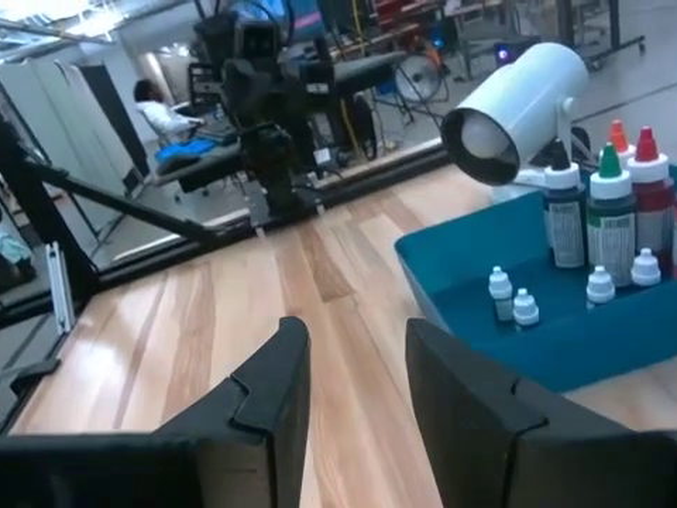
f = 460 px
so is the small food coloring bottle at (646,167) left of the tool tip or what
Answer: No.
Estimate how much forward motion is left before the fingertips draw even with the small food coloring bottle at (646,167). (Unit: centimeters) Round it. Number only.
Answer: 25
